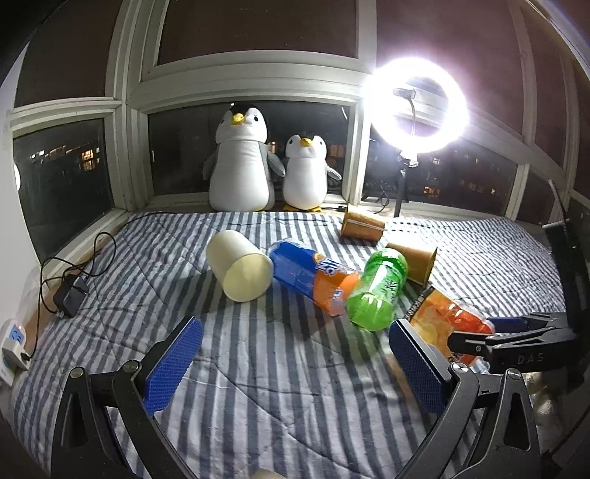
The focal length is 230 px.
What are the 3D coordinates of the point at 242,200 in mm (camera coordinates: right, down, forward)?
(-135, -127, 545)

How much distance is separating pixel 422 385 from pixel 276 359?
0.187 m

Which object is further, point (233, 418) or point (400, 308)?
point (400, 308)

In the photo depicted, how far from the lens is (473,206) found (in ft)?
2.503

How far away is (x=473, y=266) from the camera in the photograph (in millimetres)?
403

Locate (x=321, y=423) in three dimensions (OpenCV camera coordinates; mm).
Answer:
(24, 160, 165)

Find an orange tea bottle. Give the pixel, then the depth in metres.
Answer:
[443, 317], 0.190 metres

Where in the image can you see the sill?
[372, 206]

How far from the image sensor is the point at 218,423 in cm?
15.6

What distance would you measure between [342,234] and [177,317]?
1.128ft

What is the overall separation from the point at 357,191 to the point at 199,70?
59.8cm

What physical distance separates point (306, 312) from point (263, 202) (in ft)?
1.181

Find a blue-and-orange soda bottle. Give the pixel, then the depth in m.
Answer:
(313, 276), 0.280 m

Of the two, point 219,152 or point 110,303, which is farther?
point 219,152

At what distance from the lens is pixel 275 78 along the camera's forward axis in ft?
1.536

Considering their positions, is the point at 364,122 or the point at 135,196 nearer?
the point at 364,122

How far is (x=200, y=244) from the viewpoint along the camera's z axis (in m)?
0.426

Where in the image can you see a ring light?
(419,107)

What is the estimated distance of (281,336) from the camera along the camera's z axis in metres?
0.257

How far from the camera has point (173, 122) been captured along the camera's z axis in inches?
21.75

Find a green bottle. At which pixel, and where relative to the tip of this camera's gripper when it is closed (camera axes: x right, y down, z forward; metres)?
(380, 291), offset (0.098, 0.012, 0.117)

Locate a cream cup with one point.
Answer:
[242,267]

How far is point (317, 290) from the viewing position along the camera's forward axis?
0.274 metres
